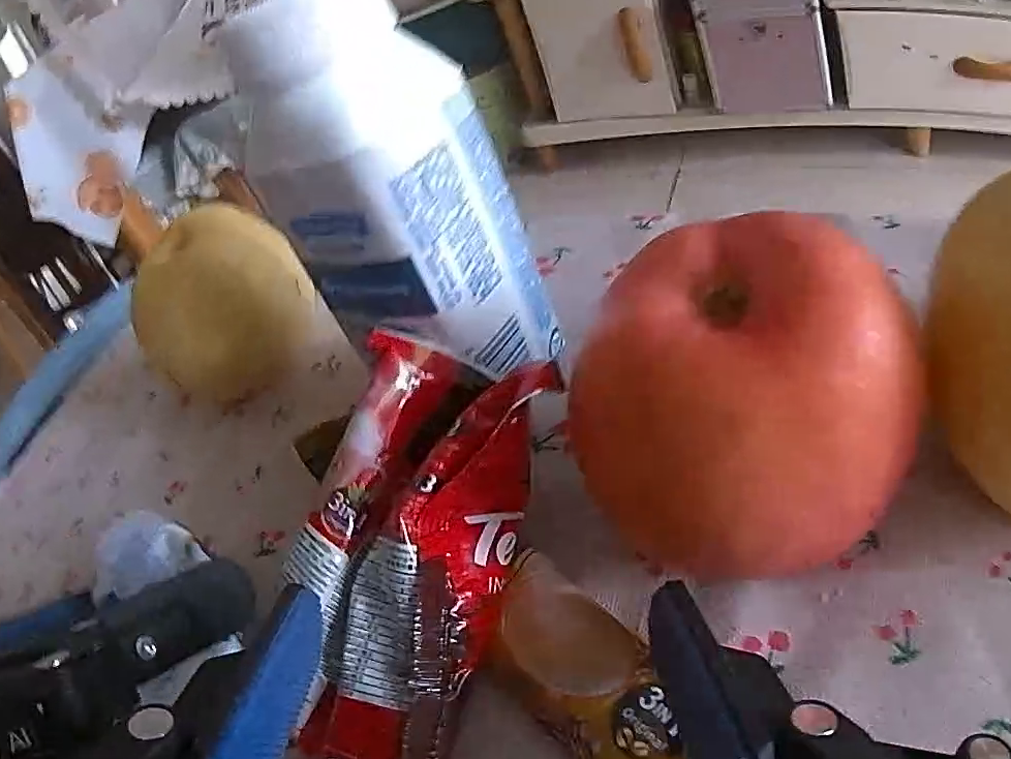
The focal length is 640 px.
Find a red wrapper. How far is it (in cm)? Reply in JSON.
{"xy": [426, 587], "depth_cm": 12.9}
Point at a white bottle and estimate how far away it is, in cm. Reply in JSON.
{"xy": [369, 148], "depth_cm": 12.7}
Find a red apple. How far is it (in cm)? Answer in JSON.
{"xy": [747, 372], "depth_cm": 9.9}
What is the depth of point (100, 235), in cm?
110.2
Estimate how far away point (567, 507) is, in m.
0.167
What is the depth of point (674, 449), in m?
0.110
